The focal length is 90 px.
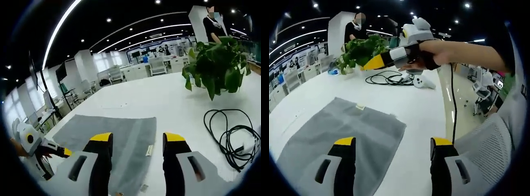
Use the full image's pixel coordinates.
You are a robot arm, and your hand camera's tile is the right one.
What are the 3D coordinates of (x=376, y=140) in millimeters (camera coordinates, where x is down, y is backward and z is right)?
(109, -205, -53)

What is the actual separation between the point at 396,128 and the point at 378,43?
54.0 centimetres

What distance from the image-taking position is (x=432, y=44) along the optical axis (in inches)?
6.04

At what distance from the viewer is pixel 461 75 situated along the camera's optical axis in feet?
13.980

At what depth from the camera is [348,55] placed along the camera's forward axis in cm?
44.0

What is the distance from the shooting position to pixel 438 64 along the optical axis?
0.585ft

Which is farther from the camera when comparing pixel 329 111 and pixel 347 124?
pixel 329 111

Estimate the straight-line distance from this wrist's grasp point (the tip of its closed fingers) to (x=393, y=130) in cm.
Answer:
12.0

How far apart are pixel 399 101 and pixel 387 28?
6.118ft

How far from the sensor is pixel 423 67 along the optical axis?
7.92 inches

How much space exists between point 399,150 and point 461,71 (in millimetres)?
6008

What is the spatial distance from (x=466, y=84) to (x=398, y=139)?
468.3 cm

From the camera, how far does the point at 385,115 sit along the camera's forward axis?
11.28 inches

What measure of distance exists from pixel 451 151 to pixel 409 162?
13.6 centimetres

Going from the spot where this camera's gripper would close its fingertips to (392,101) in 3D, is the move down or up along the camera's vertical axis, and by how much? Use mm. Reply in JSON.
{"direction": "up", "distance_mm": 42}

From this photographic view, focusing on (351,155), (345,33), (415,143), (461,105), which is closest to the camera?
(351,155)

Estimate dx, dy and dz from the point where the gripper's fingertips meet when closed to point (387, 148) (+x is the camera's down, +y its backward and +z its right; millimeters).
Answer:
(72, -66, -22)

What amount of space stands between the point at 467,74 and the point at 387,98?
6026 millimetres

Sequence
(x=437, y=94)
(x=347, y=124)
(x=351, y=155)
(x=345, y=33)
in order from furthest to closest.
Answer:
(x=345, y=33)
(x=437, y=94)
(x=347, y=124)
(x=351, y=155)

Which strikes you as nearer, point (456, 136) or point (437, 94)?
point (437, 94)

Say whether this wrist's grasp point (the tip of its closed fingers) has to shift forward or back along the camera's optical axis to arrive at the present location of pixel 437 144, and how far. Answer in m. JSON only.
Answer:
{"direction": "back", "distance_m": 0.040}

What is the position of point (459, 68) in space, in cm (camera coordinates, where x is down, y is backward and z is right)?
(-194.0, -416.5, 401.4)

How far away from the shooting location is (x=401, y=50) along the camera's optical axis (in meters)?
0.153

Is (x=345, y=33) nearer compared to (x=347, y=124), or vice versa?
(x=347, y=124)

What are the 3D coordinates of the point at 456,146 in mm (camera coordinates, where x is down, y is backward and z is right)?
(130, -173, 164)

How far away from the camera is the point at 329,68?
2.065 ft

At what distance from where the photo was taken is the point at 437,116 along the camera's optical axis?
29.8cm
